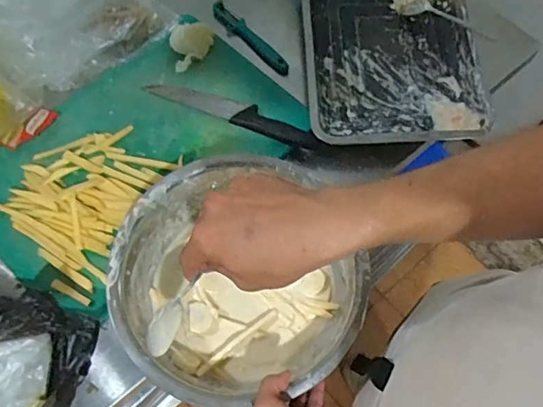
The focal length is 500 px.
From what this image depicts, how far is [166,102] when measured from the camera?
0.73 metres

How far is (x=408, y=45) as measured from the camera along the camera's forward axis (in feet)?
2.56

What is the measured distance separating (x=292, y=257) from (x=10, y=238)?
1.516 ft

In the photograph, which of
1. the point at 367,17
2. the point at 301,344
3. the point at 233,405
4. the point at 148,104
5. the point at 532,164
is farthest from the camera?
the point at 367,17

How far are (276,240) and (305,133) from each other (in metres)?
0.37

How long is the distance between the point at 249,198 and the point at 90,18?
0.48m

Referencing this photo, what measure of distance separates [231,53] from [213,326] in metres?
0.41

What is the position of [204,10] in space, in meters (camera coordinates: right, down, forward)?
(-0.108, -0.313, 0.823)

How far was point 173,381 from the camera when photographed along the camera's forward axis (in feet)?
1.65

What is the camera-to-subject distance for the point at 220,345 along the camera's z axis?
1.959 ft

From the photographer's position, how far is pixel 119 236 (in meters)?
0.56

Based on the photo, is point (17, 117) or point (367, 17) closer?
point (17, 117)

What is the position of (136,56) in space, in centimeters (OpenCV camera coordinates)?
(-20.1, -21.9, 75.8)

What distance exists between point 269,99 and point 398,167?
8.24 inches

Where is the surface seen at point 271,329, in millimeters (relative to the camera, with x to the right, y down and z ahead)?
(1, 154, 609)

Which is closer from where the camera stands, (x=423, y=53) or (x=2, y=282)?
(x=2, y=282)

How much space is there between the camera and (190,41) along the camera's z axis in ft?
2.46

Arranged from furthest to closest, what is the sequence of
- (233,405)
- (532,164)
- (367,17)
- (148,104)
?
(367,17)
(148,104)
(233,405)
(532,164)

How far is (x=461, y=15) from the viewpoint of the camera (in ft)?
2.52

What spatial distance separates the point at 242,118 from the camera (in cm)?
71.6

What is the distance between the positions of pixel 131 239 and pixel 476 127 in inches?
18.98

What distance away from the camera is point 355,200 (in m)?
0.35

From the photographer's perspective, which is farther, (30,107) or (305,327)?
(30,107)
